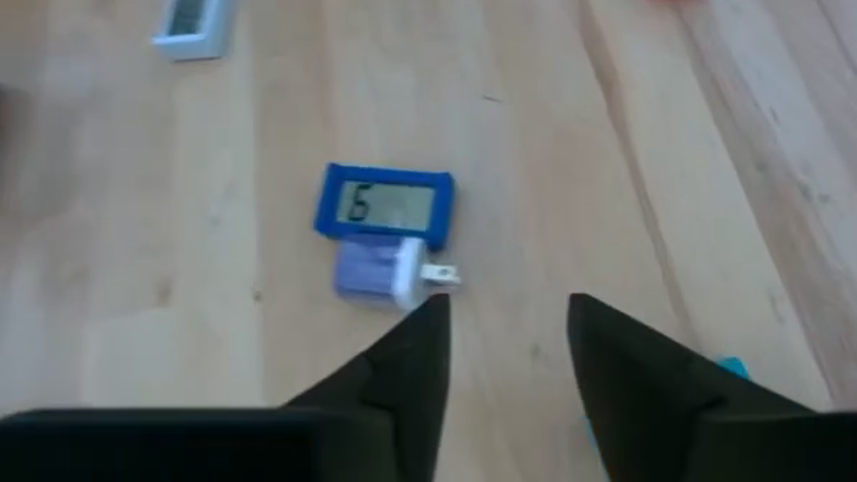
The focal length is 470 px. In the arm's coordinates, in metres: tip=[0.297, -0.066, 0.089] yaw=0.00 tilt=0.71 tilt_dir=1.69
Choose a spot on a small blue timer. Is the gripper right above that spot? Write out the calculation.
Small blue timer: pixel (394, 202)
Going straight down, the gripper lands at: (511, 351)
Error right in the image: about -0.052 m
Error up in the image: about 0.067 m
Image right, in the arm's axes = (cos(yaw), sin(yaw)) = (cos(0.00), sin(0.00)) = (1.000, 0.000)
Image up, in the arm's axes = (-sin(yaw), cos(yaw)) = (0.000, 1.000)
Move = error right * image right + error up * image up = -0.052 * (1.000, 0.000) + 0.067 * (0.000, 1.000) = (-0.052, 0.067) m
Goal = tip + move = (0.297, -0.066) + (-0.052, 0.067) = (0.245, 0.001) m
Distance to move = sqrt((-0.052)^2 + 0.067^2) = 0.085 m
Lined up (within 0.02 m)? 0.085 >= 0.02, so no
